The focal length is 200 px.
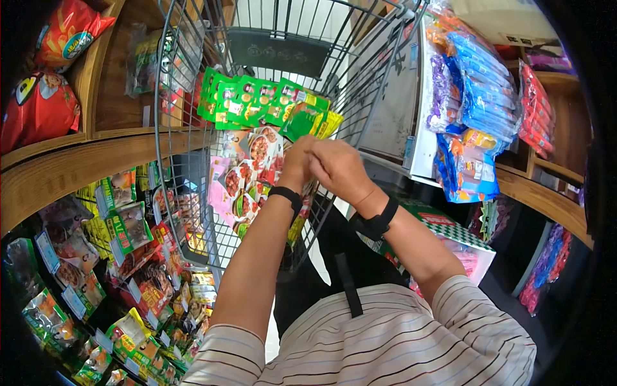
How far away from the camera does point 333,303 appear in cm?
36.7

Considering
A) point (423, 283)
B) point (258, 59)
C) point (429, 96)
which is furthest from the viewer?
point (258, 59)

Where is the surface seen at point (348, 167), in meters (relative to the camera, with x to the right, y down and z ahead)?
(0.081, -0.038, 0.306)

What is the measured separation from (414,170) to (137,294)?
89.3cm

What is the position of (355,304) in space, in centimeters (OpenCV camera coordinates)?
(11.1, 21.5, 32.2)

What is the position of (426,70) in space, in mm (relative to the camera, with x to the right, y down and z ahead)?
(331, -308, 352)

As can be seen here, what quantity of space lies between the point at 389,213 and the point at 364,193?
0.06 metres

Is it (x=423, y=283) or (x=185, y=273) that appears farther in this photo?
(x=185, y=273)

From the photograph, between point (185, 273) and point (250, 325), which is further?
point (185, 273)

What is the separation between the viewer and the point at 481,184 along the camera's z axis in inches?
15.78

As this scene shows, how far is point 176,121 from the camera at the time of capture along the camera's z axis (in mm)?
554

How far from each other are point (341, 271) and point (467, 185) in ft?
1.35

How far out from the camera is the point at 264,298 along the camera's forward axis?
0.852 feet

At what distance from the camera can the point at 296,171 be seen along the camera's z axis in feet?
1.40

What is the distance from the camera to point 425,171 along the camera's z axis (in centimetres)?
45.8

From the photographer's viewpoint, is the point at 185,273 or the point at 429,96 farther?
the point at 185,273

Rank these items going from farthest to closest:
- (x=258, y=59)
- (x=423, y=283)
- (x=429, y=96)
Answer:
(x=258, y=59) → (x=429, y=96) → (x=423, y=283)

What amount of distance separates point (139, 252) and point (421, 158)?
1009 millimetres

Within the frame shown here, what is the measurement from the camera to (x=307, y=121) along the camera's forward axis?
1.818 feet

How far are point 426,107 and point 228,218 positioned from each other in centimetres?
69.7

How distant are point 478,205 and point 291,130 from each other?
889mm

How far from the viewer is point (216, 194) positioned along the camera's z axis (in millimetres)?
632

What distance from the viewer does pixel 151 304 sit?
52.7 cm
